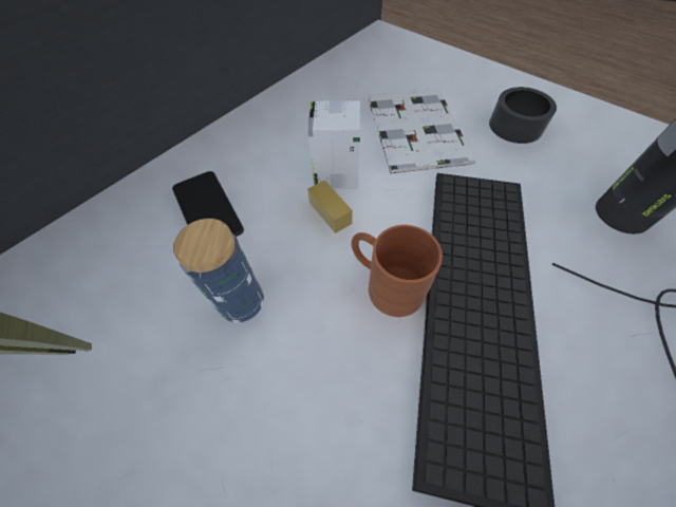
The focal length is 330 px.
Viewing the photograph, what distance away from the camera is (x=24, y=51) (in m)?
0.397

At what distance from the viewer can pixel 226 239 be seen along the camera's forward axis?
1.050ft

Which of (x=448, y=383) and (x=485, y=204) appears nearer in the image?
(x=448, y=383)

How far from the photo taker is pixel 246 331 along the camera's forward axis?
0.423m

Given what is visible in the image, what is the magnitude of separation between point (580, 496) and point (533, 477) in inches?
2.09

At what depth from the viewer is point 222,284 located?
33.9 centimetres

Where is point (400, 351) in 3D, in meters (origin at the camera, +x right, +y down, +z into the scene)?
(0.076, 0.118, 0.405)

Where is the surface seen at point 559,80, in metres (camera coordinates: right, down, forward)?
(1.324, -1.033, 1.998)

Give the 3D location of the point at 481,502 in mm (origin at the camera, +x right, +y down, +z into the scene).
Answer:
(135, 234, 314)

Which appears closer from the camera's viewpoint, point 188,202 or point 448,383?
point 448,383

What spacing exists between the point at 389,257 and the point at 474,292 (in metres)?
0.117

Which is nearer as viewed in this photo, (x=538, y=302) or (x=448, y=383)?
(x=448, y=383)

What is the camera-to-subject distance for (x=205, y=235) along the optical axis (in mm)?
323

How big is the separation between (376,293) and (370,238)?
6.8 centimetres

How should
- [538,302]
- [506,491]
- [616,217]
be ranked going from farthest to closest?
[616,217], [538,302], [506,491]

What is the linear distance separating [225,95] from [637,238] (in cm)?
72.1

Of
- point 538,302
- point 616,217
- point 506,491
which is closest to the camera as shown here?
point 506,491

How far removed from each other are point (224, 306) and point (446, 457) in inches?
11.04

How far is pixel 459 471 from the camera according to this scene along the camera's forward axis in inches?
12.78

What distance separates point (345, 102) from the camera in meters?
0.481

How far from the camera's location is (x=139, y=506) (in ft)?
1.082

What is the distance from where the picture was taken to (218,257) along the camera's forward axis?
31.1 centimetres

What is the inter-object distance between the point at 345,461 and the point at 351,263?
9.34 inches
